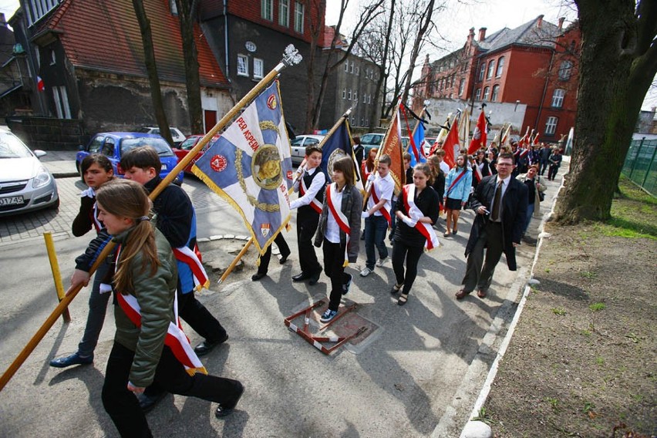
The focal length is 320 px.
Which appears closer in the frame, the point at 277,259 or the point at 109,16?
the point at 277,259

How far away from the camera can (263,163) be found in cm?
413

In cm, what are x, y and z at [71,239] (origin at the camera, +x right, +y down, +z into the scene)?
(-481, 38, 604)

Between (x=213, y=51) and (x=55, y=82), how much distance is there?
32.0 feet

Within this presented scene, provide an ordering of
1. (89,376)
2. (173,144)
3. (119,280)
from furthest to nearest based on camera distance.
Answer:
(173,144) → (89,376) → (119,280)

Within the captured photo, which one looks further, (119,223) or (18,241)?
(18,241)

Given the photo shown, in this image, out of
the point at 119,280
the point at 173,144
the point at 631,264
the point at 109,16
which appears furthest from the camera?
the point at 109,16

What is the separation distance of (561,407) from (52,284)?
598 cm

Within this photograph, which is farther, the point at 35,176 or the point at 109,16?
the point at 109,16

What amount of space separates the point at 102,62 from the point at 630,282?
22.4 m

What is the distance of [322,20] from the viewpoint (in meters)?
19.0

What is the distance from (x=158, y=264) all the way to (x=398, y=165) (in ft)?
17.1

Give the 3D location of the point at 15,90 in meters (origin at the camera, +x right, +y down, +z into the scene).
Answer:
(-26.01, -10.68, 26.88)

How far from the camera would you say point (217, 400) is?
7.95ft

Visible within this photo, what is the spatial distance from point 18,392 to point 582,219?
33.5ft

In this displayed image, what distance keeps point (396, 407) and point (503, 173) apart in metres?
3.25

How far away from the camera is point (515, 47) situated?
39.7 metres

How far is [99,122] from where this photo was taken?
17.0m

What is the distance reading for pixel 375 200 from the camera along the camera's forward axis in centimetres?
535

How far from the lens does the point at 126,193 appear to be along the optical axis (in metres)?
1.76

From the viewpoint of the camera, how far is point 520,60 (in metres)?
40.2

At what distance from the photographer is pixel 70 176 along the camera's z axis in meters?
11.3

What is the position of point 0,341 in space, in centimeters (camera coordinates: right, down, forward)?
(-336, 125, 331)
